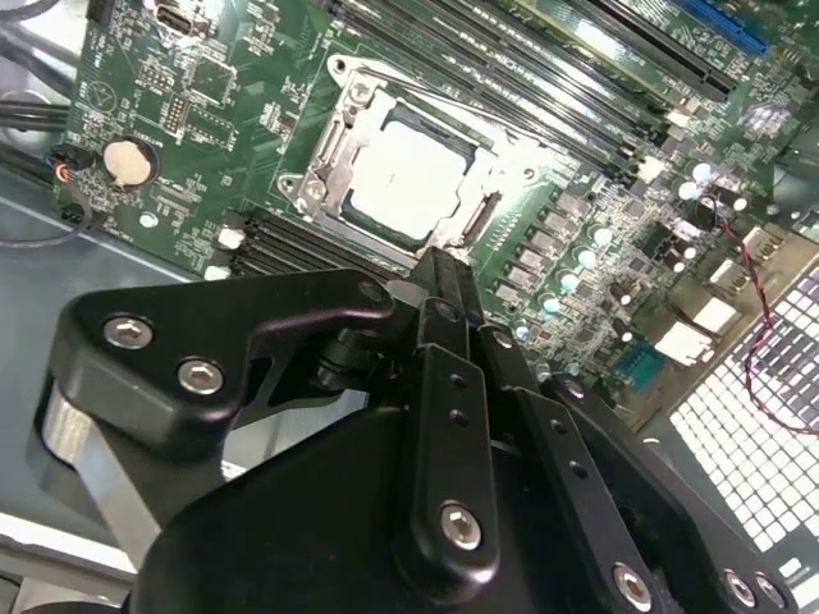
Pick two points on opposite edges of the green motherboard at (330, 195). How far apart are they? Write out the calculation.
Actual span ≈ 32.2 cm
Edge pixels: (88, 195), (771, 195)
Span in the image = 771 - 88 = 683 px
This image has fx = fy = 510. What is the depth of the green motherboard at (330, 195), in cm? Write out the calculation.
Distance from the camera = focal length * actual span / span in the image = 510 * 32.2 / 683 = 24.0 cm
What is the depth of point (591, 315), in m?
0.267
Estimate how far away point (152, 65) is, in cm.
21.2
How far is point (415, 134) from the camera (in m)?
0.216
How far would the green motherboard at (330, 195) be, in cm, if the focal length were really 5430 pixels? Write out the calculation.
Distance from the camera = focal length * actual span / span in the image = 5430 * 32.2 / 683 = 256.0 cm
